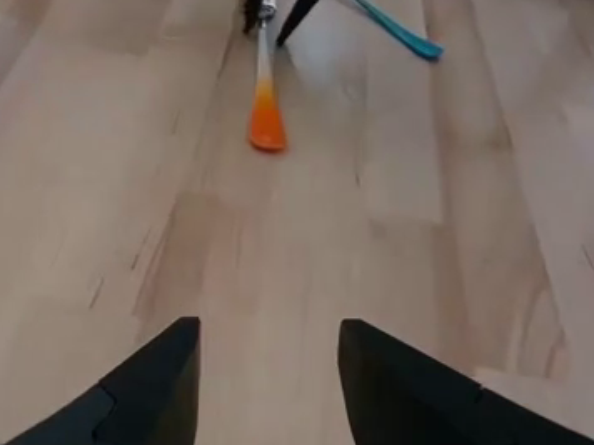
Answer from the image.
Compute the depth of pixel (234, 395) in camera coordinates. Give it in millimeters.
196 millimeters or so.

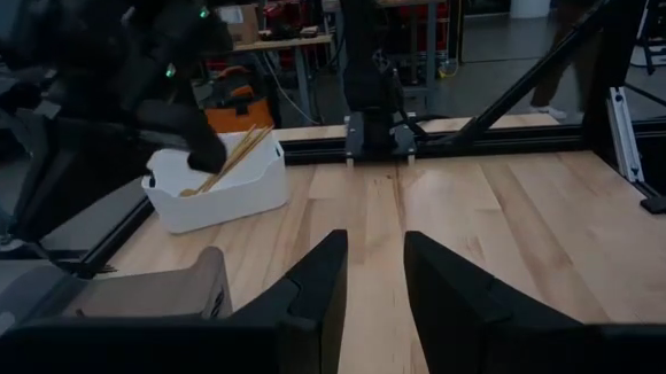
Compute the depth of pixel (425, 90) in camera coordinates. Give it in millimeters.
3113 millimeters or so.

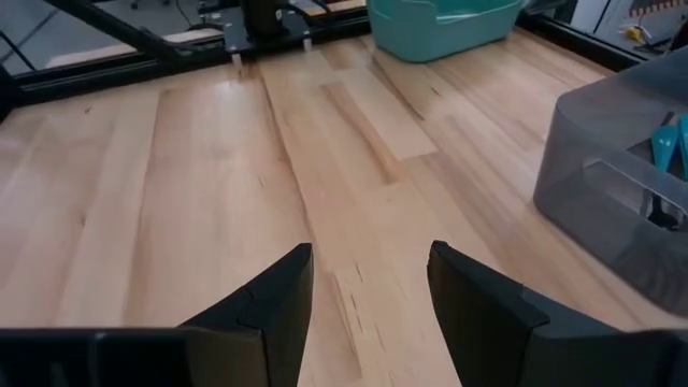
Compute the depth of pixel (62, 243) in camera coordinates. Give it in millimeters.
283 millimeters or so.

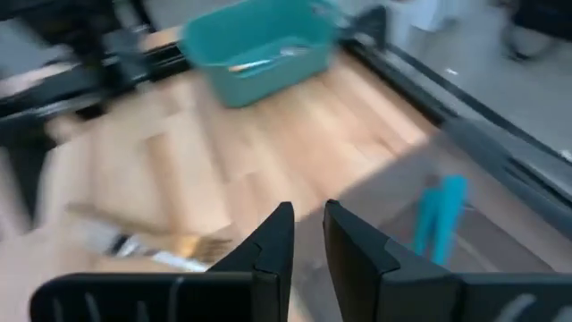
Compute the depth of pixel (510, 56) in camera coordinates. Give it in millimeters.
1656 millimeters or so.

